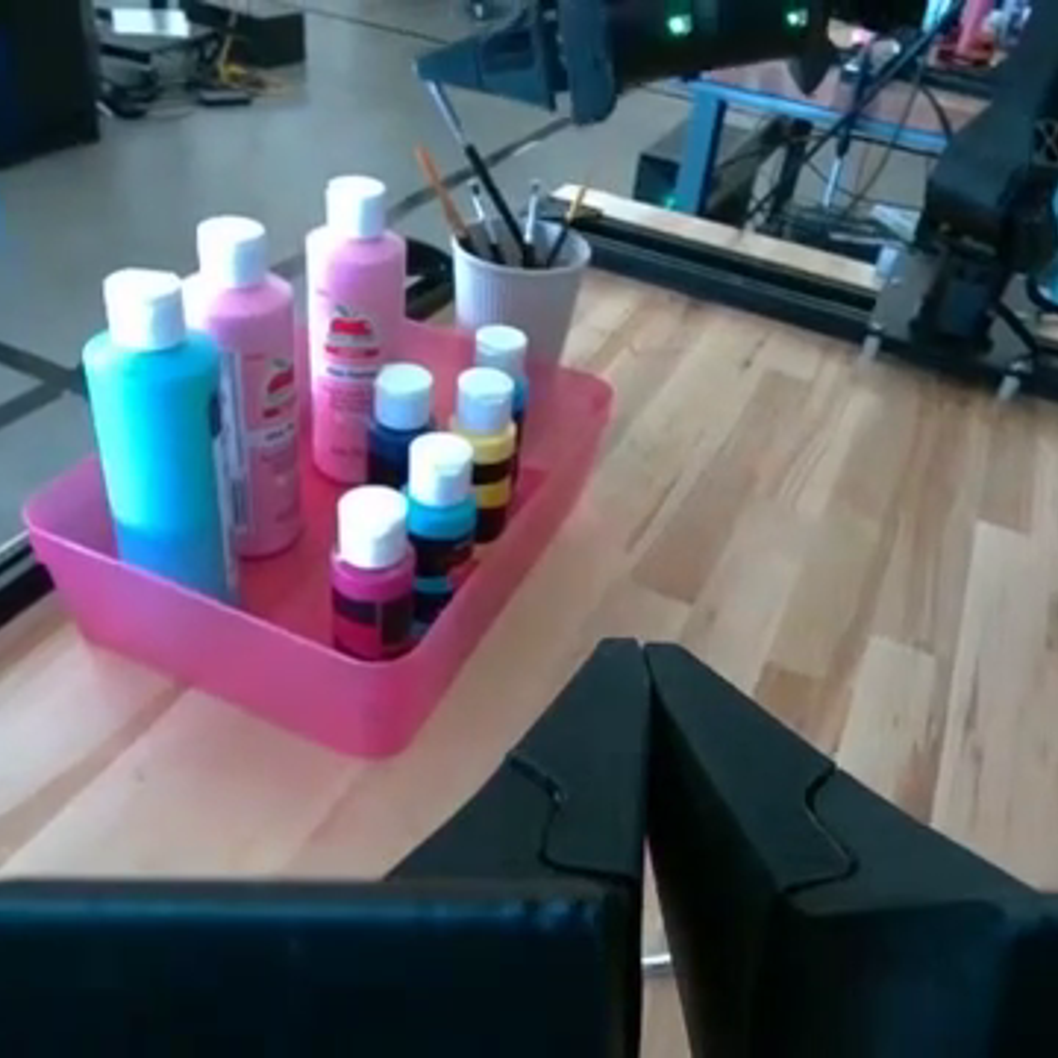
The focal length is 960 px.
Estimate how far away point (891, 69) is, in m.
1.626
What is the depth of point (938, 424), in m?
0.684
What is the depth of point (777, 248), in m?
0.902
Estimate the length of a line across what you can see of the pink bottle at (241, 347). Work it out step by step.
Physical size ≈ 16.3 cm
Edges: (236, 217), (249, 555)
Size in the image = sqrt((249 - 236)^2 + (555 - 217)^2) = 338 px
